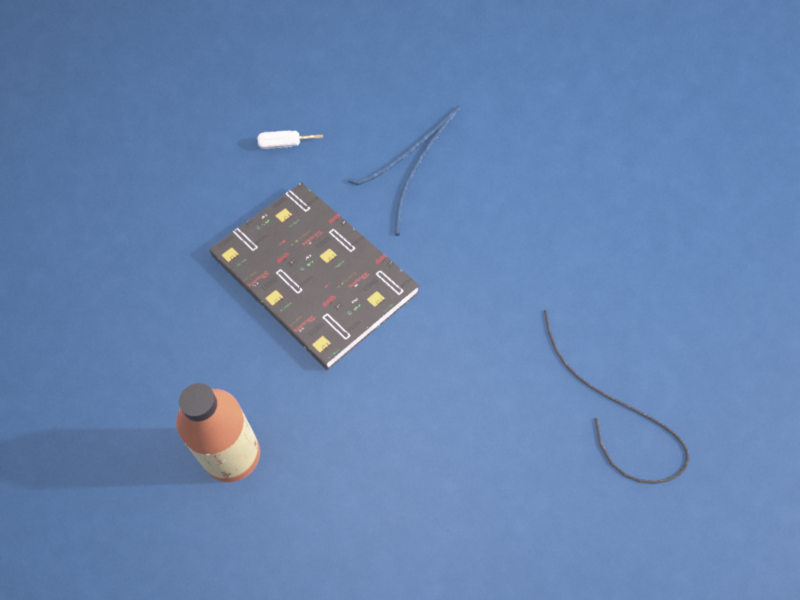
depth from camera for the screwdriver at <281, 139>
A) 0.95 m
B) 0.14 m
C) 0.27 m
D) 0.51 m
A
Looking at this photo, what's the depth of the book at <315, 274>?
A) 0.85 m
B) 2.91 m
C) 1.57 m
A
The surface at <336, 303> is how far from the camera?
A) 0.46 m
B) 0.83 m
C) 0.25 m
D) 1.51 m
B
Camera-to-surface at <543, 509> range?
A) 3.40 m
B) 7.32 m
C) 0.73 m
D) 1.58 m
C
